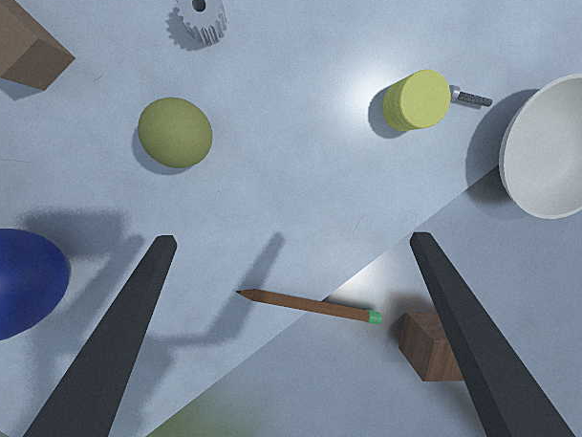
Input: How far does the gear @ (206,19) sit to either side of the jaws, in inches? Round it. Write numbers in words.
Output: left: two inches
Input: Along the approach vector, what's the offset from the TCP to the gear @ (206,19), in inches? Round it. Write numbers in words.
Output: five inches
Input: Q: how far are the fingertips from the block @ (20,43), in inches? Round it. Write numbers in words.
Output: seven inches
